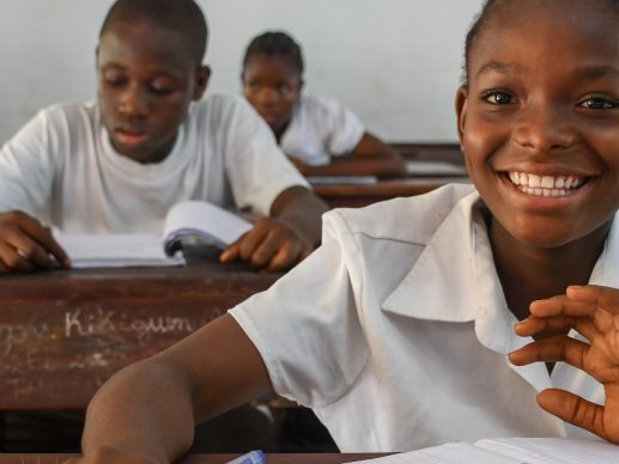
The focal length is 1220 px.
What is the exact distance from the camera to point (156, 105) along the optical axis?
2.08 meters

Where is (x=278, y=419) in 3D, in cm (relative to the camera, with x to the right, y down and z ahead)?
(-6, 38, 250)

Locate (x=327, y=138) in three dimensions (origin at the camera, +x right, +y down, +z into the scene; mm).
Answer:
(67, -348, 4530)

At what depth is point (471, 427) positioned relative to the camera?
995mm

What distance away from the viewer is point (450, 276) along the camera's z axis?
3.42 ft

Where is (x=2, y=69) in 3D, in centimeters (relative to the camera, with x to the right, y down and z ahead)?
(-173, -92, 712)

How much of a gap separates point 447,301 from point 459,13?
259 inches

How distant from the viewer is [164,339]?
5.91 ft

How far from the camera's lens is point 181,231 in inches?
71.1

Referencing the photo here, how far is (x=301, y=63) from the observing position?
4420 mm

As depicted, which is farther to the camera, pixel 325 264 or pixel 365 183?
pixel 365 183

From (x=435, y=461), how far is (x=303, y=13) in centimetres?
659

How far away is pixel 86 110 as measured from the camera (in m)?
2.19

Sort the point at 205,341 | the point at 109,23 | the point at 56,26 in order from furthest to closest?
the point at 56,26, the point at 109,23, the point at 205,341

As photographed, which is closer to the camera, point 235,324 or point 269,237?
point 235,324

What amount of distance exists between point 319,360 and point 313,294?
56 mm

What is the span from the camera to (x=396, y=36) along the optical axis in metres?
7.30

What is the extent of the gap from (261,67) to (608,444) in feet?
11.7

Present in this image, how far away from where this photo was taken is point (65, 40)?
23.3ft

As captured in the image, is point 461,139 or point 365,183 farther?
point 365,183

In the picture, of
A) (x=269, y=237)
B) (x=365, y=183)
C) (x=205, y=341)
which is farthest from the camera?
(x=365, y=183)

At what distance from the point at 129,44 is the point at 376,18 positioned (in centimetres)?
535

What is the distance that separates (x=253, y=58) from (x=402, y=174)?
69cm
